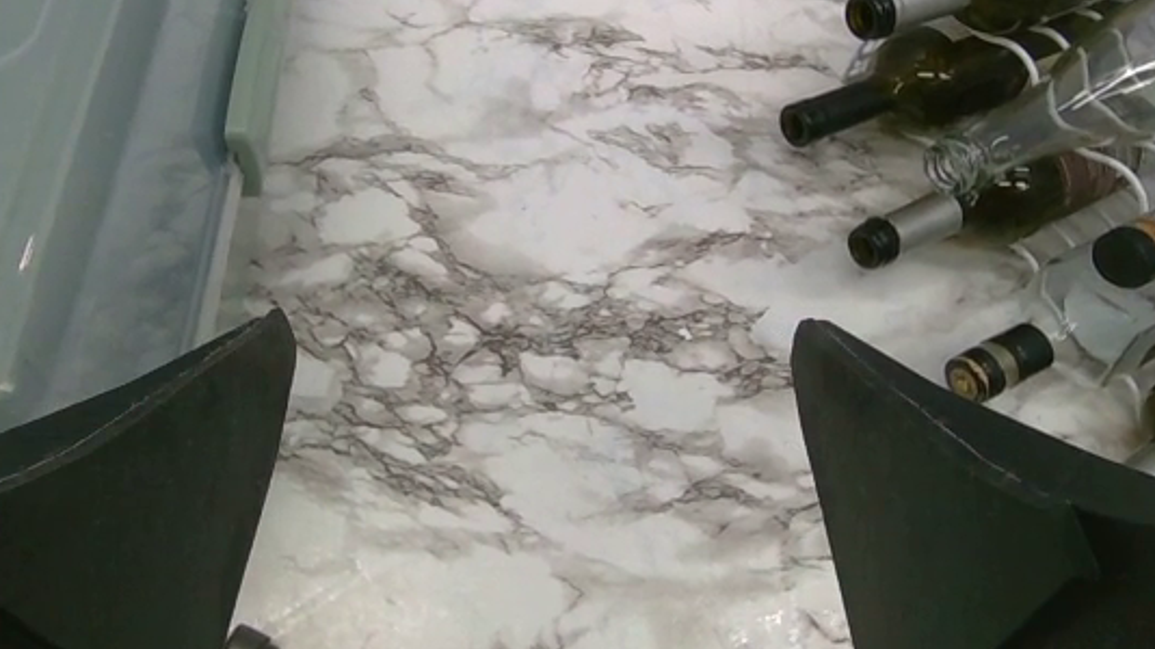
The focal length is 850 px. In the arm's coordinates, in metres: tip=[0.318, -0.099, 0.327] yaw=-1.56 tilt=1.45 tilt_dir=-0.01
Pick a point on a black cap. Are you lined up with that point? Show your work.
Black cap: at (1127, 258)
Where the gripper would land if lowered straight down: (452, 614)
Gap right in the picture ≈ 0.289 m
Gap up in the picture ≈ 0.134 m
Picture right, in the arm's axes = (cos(yaw), sin(yaw)) = (cos(-1.56), sin(-1.56)) = (0.011, -1.000)
Picture up, in the arm's axes = (-sin(yaw), cos(yaw)) = (1.000, 0.011)
Move = gap right * picture right + gap up * picture up = 0.289 * (0.011, -1.000) + 0.134 * (1.000, 0.011) = (0.137, -0.288) m
Goal = tip + move = (0.318, -0.099) + (0.137, -0.288) = (0.455, -0.387) m
Length of the move = sqrt(0.137^2 + (-0.288)^2) = 0.319 m
Lined up (within 0.02 m)? 0.319 >= 0.02, so no
